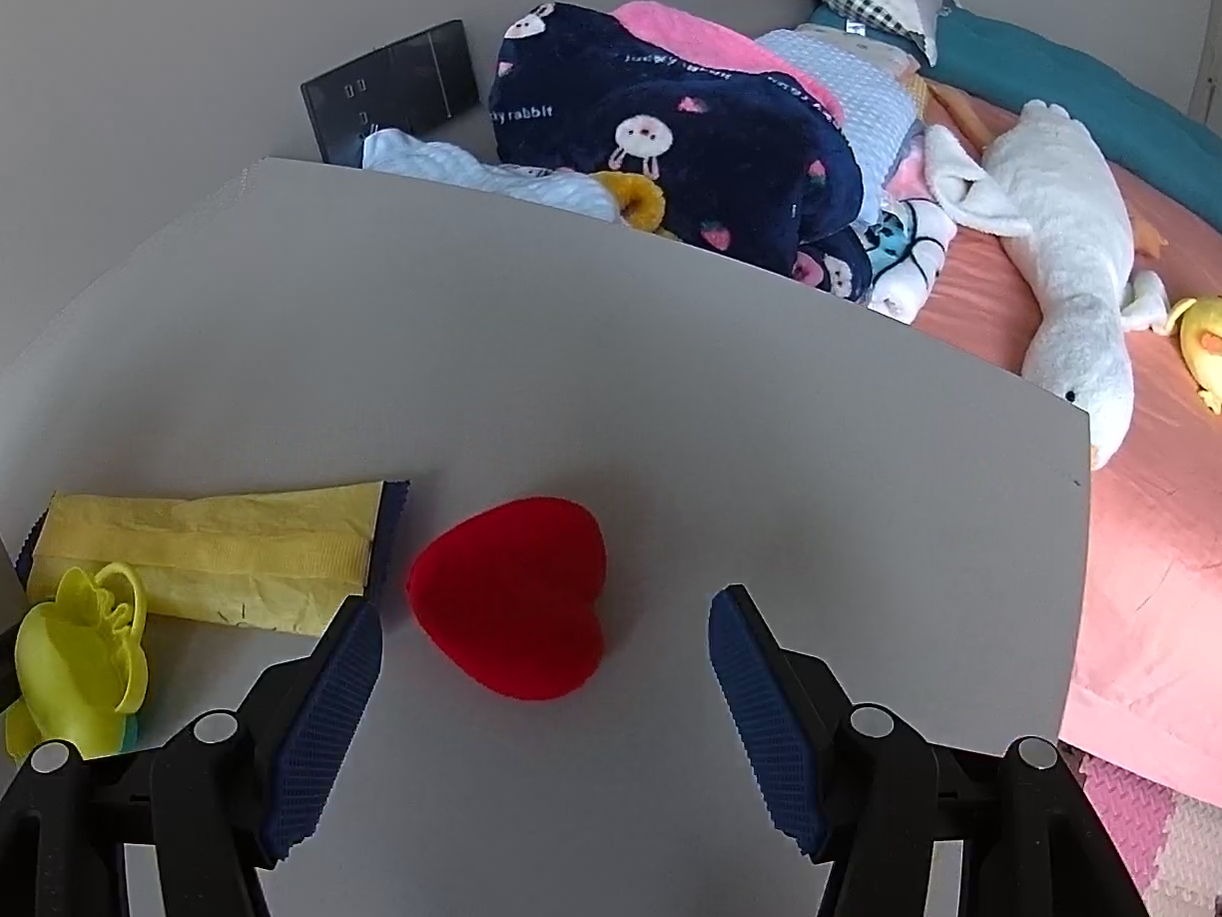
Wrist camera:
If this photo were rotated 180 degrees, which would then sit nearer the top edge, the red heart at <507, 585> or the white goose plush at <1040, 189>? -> the red heart
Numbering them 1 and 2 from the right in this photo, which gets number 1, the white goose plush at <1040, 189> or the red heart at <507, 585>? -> the white goose plush
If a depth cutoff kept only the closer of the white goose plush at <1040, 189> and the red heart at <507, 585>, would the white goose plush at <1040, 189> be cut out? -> yes
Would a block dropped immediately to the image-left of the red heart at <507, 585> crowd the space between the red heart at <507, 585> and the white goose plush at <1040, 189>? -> no
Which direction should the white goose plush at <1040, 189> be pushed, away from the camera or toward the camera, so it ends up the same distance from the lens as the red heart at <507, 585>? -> toward the camera
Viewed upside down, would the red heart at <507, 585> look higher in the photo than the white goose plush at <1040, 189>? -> yes
